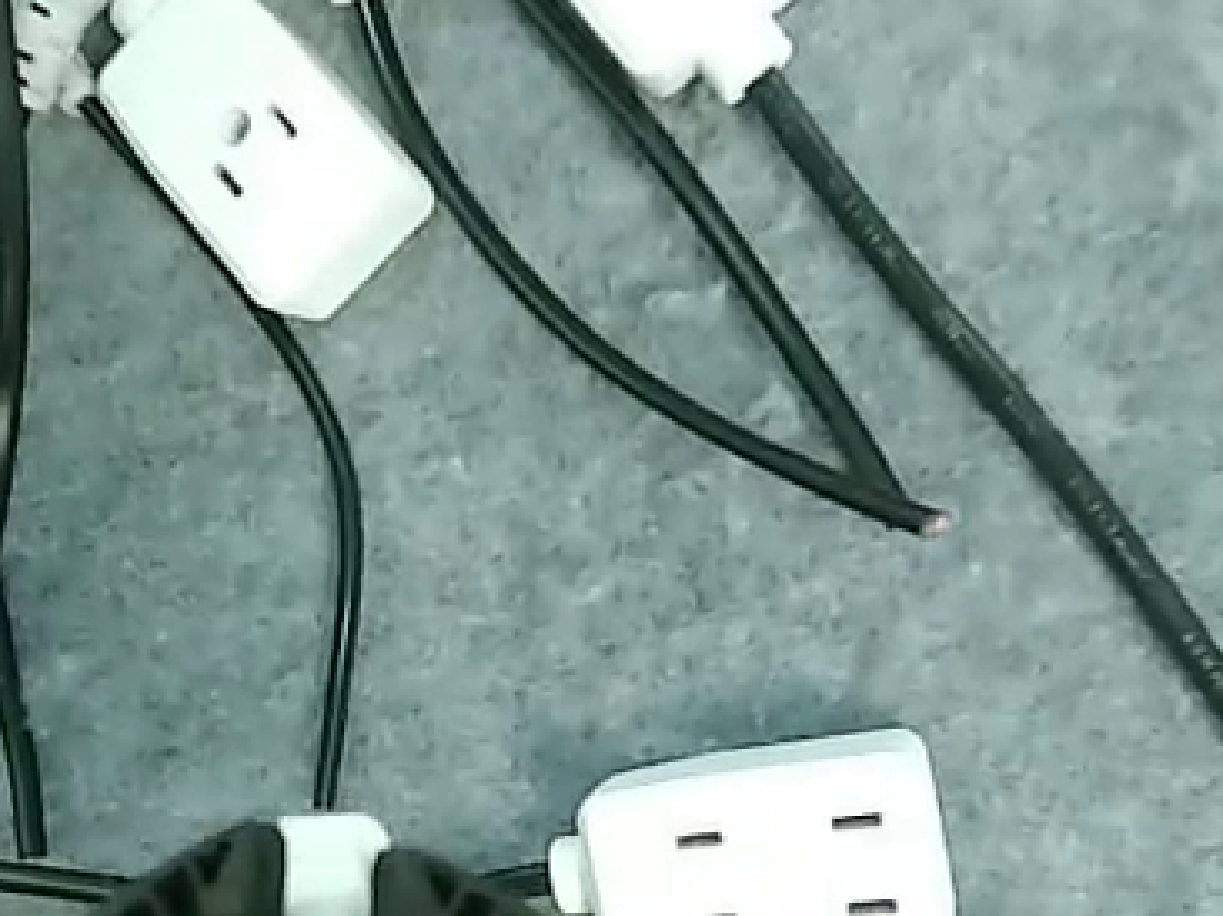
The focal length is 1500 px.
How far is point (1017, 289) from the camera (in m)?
0.209
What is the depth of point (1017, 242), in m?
0.208
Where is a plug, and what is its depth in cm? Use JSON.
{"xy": [763, 860], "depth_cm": 20.9}
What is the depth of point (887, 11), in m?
0.211
